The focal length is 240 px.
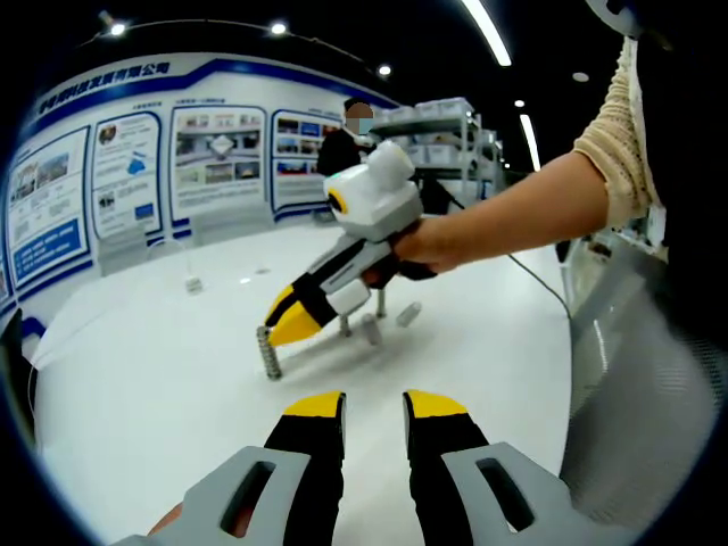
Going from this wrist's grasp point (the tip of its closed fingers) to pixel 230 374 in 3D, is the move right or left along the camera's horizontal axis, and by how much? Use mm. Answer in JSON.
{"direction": "left", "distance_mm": 152}

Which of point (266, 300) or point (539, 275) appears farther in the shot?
point (539, 275)

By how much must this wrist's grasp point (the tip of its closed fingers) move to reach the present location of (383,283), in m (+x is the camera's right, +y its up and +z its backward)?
(0.009, 0.054, -0.093)

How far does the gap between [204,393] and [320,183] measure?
8.825 feet

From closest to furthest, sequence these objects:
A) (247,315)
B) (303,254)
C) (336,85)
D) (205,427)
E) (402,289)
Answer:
1. (205,427)
2. (247,315)
3. (402,289)
4. (303,254)
5. (336,85)

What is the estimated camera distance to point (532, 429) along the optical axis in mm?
141

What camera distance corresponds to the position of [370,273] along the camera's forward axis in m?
0.195

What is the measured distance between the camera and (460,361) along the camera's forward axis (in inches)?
9.52

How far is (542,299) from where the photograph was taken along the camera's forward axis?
37.4 centimetres

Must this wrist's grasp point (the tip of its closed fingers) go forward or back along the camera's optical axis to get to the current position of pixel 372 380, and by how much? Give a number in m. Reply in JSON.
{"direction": "forward", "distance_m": 0.106}

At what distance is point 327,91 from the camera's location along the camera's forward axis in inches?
86.84

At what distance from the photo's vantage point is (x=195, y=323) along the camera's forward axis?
29.8 centimetres

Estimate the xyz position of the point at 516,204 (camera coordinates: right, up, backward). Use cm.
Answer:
(14.0, 7.1, -19.0)

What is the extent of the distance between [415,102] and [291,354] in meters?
4.696

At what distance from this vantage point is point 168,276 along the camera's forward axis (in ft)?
1.621

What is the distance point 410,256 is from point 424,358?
11.7 cm

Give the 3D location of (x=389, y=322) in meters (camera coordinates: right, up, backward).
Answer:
(0.028, -0.059, -0.325)

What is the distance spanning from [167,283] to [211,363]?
398 mm

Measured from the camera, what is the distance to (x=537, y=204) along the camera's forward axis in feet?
0.591

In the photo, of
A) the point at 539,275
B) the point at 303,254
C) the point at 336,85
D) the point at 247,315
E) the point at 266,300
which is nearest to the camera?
the point at 247,315

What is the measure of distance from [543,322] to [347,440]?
326 mm

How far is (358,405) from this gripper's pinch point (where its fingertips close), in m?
0.091

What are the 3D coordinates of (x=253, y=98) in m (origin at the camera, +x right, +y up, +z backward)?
(-1.111, 1.727, -1.629)

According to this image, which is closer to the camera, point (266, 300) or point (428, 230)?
point (428, 230)

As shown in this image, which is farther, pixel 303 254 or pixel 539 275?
pixel 303 254

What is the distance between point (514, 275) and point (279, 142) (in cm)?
239.5

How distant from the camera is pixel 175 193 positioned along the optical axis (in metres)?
1.423
